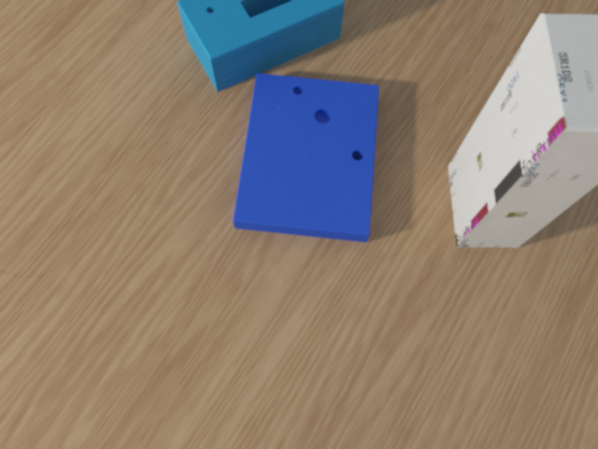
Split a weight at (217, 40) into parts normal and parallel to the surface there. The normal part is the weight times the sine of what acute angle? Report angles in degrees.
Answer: 90
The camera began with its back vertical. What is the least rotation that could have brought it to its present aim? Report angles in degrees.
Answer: 69
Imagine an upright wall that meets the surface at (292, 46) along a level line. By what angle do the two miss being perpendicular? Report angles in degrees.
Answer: 90
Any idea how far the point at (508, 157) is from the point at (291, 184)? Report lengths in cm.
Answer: 10
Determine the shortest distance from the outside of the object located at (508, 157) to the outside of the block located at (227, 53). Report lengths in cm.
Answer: 9
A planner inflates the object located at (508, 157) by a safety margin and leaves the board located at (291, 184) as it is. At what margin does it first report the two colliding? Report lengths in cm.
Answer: 4
